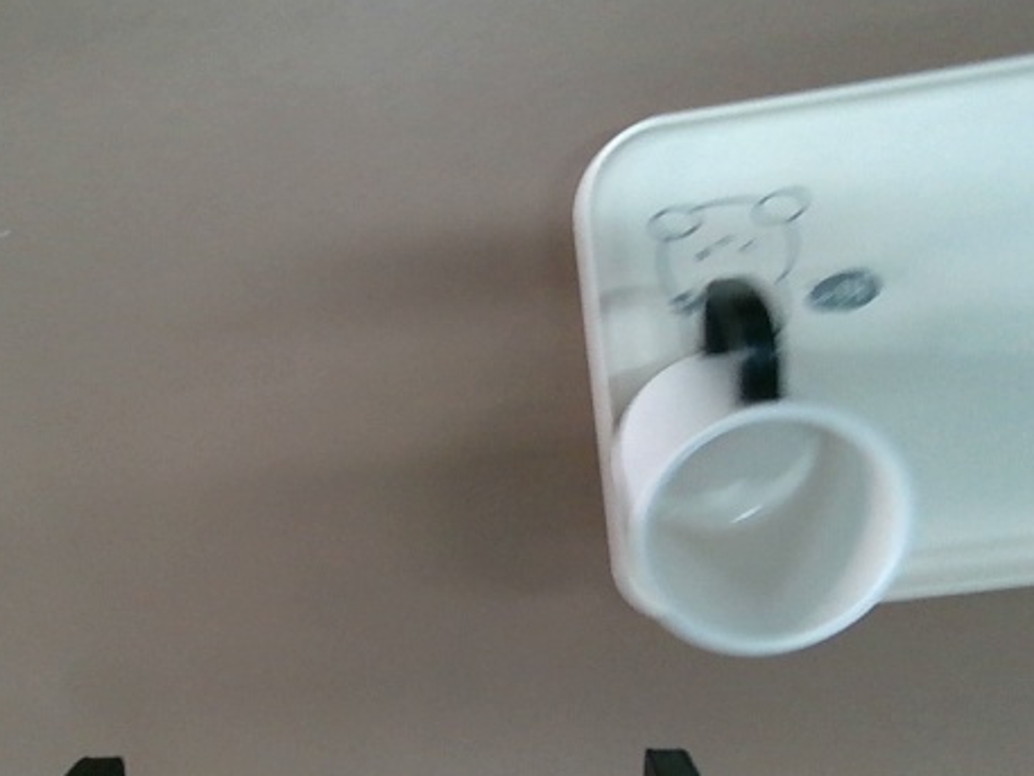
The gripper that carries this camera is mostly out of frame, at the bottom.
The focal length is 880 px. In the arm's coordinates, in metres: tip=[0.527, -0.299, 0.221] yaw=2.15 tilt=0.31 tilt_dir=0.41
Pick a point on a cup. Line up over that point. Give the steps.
Cup: pixel (763, 510)
Going straight down, the gripper lands at: (449, 381)
Error right in the image: about 0.139 m
Error up in the image: about -0.060 m
Image right, in the arm's axes = (cos(yaw), sin(yaw)) = (cos(2.15), sin(2.15)) = (-0.547, 0.837)
Image up, in the arm's axes = (-sin(yaw), cos(yaw)) = (-0.837, -0.547)
Move = error right * image right + error up * image up = 0.139 * (-0.547, 0.837) + (-0.060) * (-0.837, -0.547) = (-0.026, 0.149) m
Target = tip + move = (0.527, -0.299) + (-0.026, 0.149) = (0.501, -0.150) m
Length of the move = sqrt((-0.026)^2 + 0.149^2) = 0.151 m
Lined up already (within 0.02 m)? 0.151 >= 0.02, so no
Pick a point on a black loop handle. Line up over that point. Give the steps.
Black loop handle: pixel (738, 317)
Going straight down, the gripper lands at: (449, 381)
Error right in the image: about 0.101 m
Error up in the image: about 0.044 m
Image right, in the arm's axes = (cos(yaw), sin(yaw)) = (cos(2.15), sin(2.15)) = (-0.547, 0.837)
Image up, in the arm's axes = (-sin(yaw), cos(yaw)) = (-0.837, -0.547)
Move = error right * image right + error up * image up = 0.101 * (-0.547, 0.837) + 0.044 * (-0.837, -0.547) = (-0.092, 0.060) m
Target = tip + move = (0.527, -0.299) + (-0.092, 0.060) = (0.435, -0.239) m
Length of the move = sqrt((-0.092)^2 + 0.060^2) = 0.110 m
Lined up already (within 0.02 m)? 0.110 >= 0.02, so no
